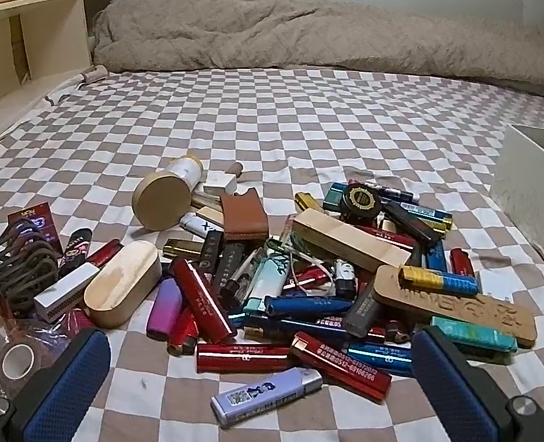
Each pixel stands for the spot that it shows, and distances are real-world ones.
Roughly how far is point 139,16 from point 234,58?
0.333 metres

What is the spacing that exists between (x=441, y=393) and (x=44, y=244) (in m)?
0.306

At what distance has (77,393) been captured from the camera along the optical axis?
0.264ft

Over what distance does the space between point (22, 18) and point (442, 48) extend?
1353 mm

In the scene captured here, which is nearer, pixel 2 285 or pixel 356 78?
pixel 2 285

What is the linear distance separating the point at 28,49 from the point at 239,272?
1.141 metres

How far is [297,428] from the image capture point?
205 mm

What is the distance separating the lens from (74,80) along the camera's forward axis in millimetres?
791

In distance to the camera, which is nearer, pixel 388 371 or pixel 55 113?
pixel 388 371

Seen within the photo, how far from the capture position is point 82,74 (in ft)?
2.655

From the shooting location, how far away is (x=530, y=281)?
31.2 centimetres

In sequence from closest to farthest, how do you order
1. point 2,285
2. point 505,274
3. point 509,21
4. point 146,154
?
point 2,285, point 505,274, point 146,154, point 509,21

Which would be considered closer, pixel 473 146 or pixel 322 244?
pixel 322 244

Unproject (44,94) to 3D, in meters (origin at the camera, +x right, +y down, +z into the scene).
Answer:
(-0.557, -0.318, 0.715)

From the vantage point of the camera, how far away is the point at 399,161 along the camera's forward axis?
1.759 feet

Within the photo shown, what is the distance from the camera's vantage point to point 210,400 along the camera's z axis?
220 mm

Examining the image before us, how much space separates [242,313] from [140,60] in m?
0.933

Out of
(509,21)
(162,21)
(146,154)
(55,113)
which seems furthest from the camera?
(509,21)

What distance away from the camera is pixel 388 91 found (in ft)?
2.801

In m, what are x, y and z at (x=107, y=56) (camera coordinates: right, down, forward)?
(-0.498, -0.507, 0.932)

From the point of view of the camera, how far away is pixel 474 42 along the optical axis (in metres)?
0.933

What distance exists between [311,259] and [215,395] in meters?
0.152

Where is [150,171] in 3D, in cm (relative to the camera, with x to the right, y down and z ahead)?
(-18.0, -7.4, 50.5)
